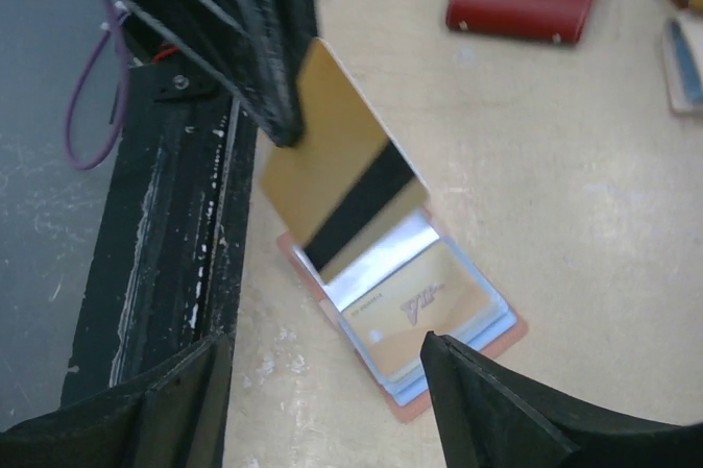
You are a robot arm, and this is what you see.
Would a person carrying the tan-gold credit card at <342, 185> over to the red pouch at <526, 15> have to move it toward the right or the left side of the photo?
right

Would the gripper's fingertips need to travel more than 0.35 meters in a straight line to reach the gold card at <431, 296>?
No.

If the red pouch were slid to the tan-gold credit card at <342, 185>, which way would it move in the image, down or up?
down

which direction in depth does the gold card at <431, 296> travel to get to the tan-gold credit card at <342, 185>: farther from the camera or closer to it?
closer

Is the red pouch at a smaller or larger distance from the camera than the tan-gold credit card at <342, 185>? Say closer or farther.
farther

